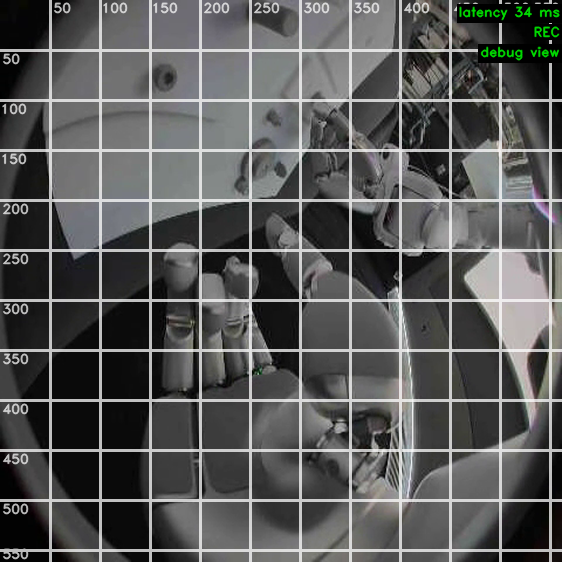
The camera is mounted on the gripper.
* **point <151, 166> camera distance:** 10 cm
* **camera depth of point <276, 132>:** 19 cm
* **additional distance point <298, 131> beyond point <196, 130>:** 11 cm
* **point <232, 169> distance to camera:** 19 cm
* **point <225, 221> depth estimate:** 30 cm
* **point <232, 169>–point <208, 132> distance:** 7 cm
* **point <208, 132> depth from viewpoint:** 12 cm
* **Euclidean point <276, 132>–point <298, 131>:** 5 cm
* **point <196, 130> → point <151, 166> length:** 5 cm
